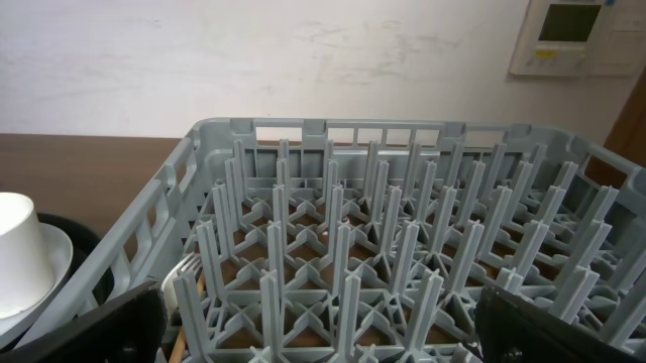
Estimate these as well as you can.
Can you tell how far the cream-white cup is from the camera? Answer in m. Answer: I'd say 0.243 metres.
Based on this wrist cam shot, is the cream-white cup left of where the TCP is now? Answer: Yes
